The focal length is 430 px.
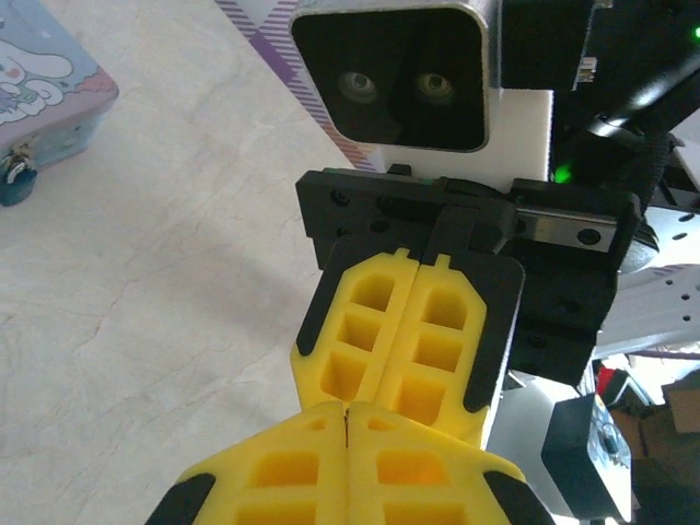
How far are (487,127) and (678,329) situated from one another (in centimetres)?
37.0

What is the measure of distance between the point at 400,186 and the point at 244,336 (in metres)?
0.312

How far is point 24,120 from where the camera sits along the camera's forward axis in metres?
0.272

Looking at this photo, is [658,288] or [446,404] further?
[658,288]

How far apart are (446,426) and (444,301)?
0.102 ft

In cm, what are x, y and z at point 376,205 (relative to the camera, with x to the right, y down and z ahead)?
(1.0, -1.8, 13.5)

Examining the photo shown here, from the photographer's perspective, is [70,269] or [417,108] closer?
[417,108]

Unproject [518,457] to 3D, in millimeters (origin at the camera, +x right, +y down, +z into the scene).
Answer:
(269, 297, 653)

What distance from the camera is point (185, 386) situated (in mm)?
351

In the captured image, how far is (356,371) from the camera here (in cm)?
10.8

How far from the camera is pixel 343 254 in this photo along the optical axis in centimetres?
12.3

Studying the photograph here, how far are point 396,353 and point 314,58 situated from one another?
0.071 metres

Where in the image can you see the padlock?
(13, 181)

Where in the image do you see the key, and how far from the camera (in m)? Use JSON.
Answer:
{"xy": [346, 420], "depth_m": 0.081}

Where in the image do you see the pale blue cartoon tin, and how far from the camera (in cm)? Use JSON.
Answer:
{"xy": [44, 82], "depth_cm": 29.2}

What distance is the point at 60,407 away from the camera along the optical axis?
11.29 inches

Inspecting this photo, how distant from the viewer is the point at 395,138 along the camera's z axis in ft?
0.368

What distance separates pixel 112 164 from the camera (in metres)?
0.386

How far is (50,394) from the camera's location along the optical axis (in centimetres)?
28.6

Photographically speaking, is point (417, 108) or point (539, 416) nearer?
point (417, 108)
